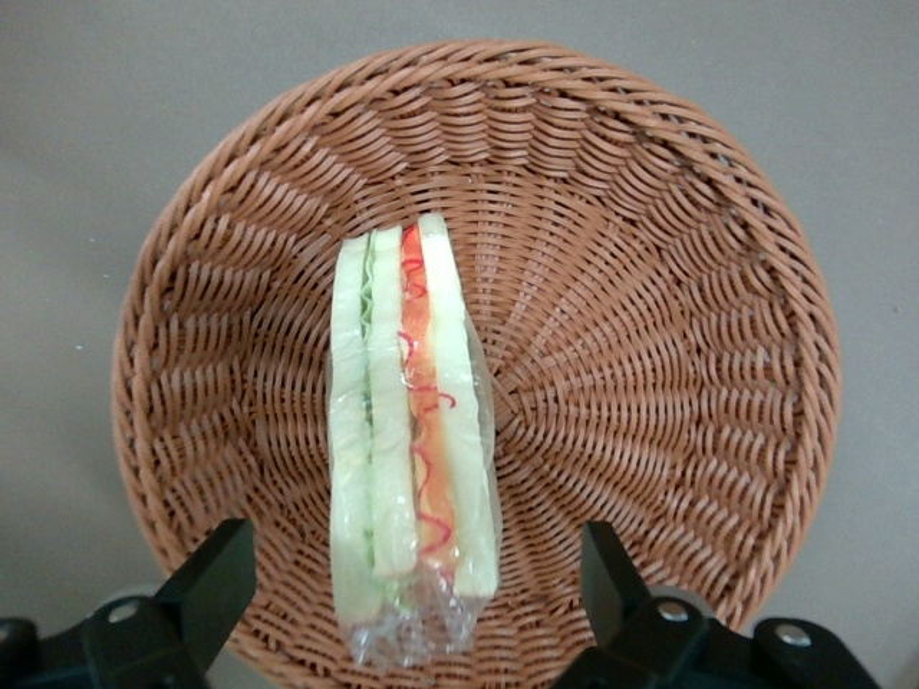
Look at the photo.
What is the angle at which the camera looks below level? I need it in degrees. 80
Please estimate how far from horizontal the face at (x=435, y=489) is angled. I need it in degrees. 43
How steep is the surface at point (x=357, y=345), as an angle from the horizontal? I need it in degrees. 47
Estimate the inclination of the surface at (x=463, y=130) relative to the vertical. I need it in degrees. 27
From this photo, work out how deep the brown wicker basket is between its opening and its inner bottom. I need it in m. 0.046
